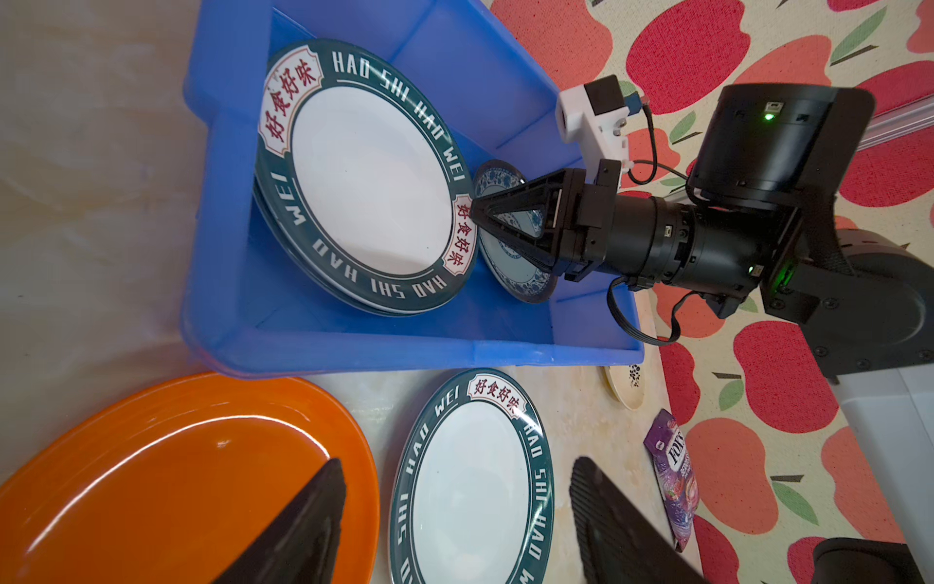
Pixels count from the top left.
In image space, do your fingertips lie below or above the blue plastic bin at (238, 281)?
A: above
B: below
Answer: B
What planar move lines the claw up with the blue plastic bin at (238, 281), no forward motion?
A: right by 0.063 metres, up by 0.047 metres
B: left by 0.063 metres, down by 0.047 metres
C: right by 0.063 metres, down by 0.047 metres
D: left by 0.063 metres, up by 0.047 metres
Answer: D
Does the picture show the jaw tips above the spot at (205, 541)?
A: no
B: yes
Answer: B
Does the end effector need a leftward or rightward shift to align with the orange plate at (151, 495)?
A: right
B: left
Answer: B
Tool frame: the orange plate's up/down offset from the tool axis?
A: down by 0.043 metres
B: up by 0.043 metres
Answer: A
